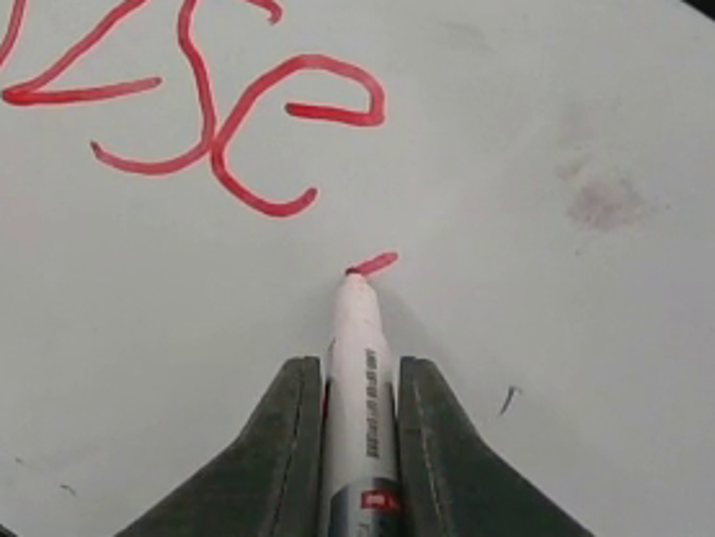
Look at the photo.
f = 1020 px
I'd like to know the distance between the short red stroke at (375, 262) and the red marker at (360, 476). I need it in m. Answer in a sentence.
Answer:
The actual distance between the short red stroke at (375, 262) and the red marker at (360, 476) is close to 0.075 m.
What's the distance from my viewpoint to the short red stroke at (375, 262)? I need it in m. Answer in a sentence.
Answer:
Along the camera's viewing axis, the short red stroke at (375, 262) is 0.186 m out.
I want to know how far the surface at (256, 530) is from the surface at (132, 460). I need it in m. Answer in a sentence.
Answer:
In the real scene, the surface at (256, 530) and the surface at (132, 460) are separated by 0.150 m, point to point.
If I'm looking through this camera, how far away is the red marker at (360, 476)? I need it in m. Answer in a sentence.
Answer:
The depth of the red marker at (360, 476) is 0.115 m.
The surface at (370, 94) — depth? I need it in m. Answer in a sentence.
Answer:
The z-distance from the camera to the surface at (370, 94) is 0.174 m.
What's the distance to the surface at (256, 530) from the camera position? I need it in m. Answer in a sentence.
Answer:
The surface at (256, 530) is at a depth of 0.086 m.
